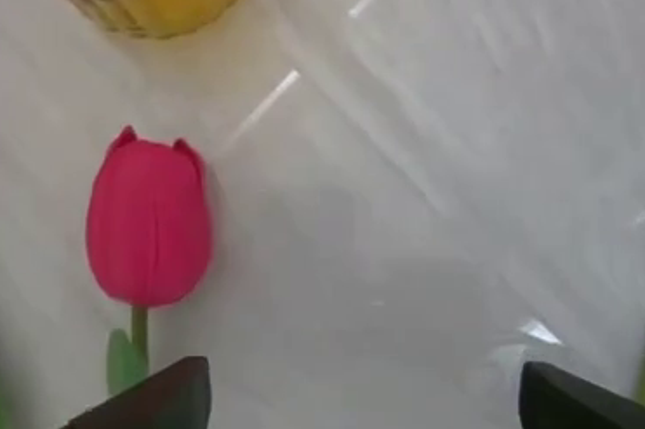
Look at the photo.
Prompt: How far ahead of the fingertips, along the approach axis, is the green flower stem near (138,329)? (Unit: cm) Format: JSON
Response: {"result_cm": 4.7}

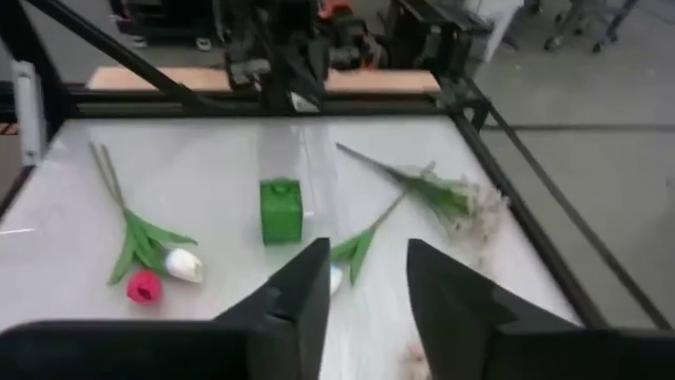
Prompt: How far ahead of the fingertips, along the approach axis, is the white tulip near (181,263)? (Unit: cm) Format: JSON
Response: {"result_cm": 23.8}

